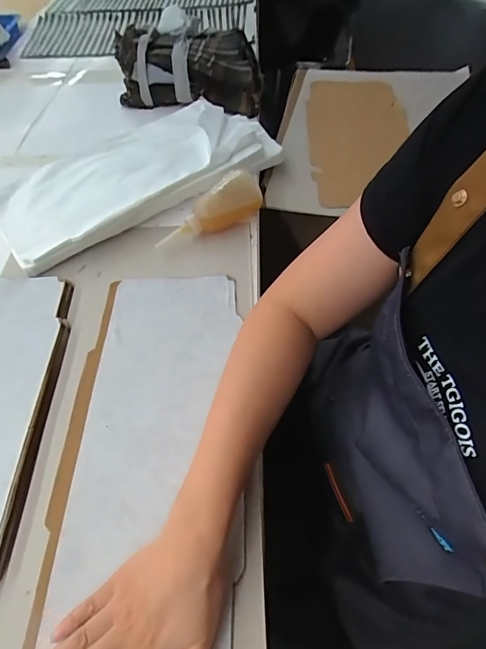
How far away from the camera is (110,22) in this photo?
119.0 centimetres

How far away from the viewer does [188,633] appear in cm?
31.1

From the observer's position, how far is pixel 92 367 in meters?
0.490

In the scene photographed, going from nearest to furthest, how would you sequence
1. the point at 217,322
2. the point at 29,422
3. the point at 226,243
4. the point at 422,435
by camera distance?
the point at 422,435 < the point at 29,422 < the point at 217,322 < the point at 226,243

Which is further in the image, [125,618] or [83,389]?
[83,389]

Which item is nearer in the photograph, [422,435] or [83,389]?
[422,435]

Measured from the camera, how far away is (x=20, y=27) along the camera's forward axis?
1116mm

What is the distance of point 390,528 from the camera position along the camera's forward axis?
0.341 metres

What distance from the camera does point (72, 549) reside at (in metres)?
0.378

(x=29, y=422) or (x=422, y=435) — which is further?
(x=29, y=422)

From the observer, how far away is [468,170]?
0.840 feet

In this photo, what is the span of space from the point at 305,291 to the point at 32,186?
482 millimetres

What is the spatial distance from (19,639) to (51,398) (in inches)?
8.57

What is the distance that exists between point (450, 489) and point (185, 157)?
23.86 inches

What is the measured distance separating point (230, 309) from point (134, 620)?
33.4 centimetres

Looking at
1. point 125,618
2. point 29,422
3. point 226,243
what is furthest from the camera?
point 226,243

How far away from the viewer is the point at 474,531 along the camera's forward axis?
23.8 centimetres

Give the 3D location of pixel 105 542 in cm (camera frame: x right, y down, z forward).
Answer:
(-13.1, 20.8, 38.6)

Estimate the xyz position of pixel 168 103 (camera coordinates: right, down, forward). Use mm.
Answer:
(-154, -460, 844)

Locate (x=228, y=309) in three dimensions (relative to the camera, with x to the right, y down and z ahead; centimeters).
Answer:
(-1.9, -2.0, 52.6)

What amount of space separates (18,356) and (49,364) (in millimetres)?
44

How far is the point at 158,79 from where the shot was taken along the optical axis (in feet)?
2.645

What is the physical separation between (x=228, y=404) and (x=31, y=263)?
37.2 cm
